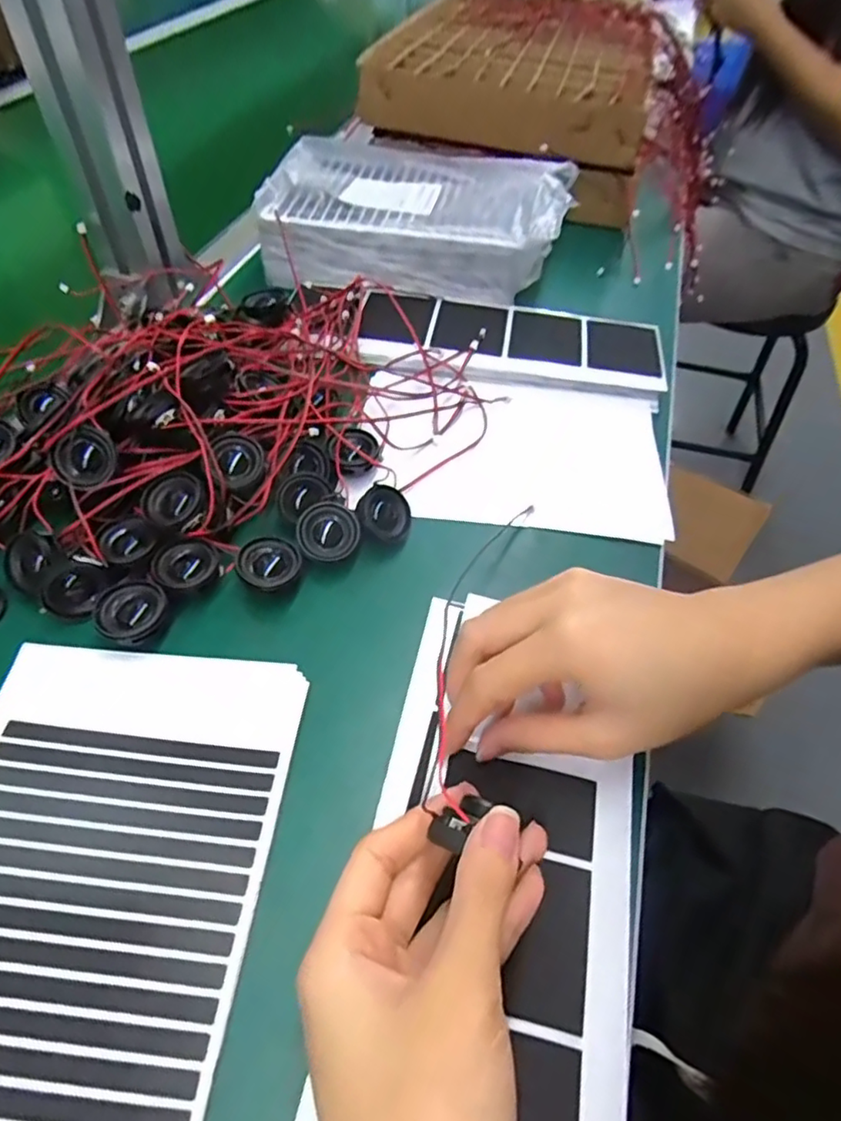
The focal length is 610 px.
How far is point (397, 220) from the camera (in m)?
0.440
